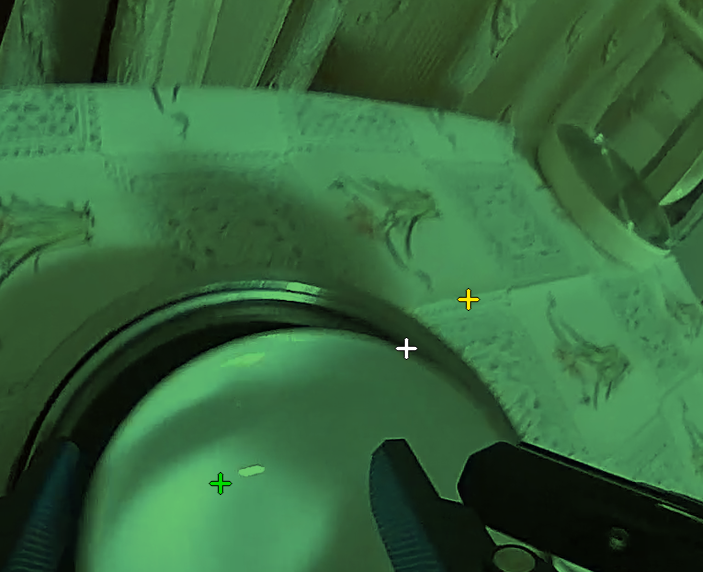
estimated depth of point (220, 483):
135 mm
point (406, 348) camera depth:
182 mm
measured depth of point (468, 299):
300 mm
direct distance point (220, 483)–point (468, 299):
195 mm
